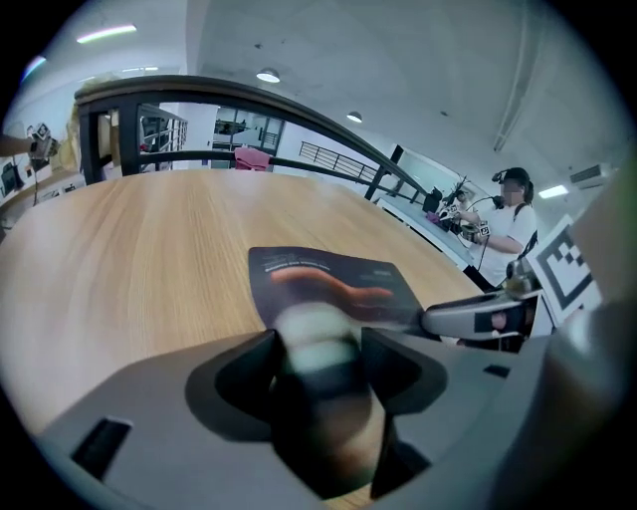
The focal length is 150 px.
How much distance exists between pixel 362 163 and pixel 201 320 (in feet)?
19.325

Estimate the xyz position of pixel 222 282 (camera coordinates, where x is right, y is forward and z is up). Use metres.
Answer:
(-0.086, 0.121, -0.024)

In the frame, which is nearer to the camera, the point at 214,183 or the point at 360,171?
the point at 214,183

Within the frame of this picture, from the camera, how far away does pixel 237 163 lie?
1.426 ft

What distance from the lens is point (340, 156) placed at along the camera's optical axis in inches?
203.03

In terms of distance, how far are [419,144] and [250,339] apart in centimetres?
538.1

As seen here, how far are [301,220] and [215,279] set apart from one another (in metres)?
0.174

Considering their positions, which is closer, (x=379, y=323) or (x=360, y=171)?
(x=379, y=323)

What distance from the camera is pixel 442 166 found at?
330.0 cm

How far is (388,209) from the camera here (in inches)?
39.69

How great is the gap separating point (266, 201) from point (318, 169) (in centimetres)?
55.8

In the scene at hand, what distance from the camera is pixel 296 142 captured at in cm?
569.1

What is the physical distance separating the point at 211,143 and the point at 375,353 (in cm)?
722.7

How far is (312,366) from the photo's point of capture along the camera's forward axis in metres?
0.079

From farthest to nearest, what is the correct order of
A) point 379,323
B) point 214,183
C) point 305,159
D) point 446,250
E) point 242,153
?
point 305,159 > point 446,250 > point 242,153 > point 214,183 > point 379,323

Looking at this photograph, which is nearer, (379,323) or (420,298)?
(379,323)

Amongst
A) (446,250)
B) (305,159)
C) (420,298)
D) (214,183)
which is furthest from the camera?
(305,159)

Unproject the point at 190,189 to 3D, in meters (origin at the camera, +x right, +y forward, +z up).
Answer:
(-0.236, 0.216, 0.122)

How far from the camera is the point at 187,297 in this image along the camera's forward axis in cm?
9.7

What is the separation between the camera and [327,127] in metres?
0.529

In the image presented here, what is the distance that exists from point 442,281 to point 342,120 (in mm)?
6406

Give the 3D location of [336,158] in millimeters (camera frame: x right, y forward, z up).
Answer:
(727, 5253, 3764)

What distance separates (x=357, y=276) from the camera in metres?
0.190
